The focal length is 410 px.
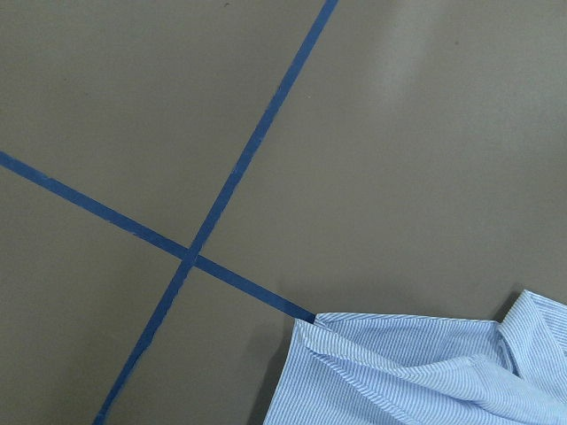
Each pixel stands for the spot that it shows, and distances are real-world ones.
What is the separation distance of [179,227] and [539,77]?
35.5 cm

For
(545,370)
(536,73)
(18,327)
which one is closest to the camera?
(18,327)

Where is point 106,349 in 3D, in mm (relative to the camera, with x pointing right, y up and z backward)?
(-138, -105, -321)

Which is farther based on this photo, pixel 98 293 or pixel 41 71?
pixel 41 71

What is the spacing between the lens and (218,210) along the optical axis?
341mm

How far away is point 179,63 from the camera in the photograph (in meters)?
0.358

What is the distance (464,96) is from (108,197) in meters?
0.323

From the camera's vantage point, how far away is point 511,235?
358mm

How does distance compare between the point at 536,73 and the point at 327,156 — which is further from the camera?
the point at 536,73

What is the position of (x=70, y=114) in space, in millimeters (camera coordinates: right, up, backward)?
(-178, 84, -343)

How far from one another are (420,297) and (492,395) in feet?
0.311

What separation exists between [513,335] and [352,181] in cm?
18.6

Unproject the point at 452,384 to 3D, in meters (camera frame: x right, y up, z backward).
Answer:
(0.135, -0.136, -0.330)

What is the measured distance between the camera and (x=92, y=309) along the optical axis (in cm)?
32.3

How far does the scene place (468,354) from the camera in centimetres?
34.0

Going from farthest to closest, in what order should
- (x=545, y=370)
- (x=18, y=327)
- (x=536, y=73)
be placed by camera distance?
(x=536, y=73) > (x=545, y=370) > (x=18, y=327)

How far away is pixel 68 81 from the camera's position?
0.348 m

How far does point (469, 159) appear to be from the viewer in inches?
14.40

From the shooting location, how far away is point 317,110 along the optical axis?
361 mm

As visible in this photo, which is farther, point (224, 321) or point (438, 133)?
point (438, 133)

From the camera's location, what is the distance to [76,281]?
0.325 meters

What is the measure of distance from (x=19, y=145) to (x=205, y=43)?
0.177 metres

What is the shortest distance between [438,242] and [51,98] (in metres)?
0.348
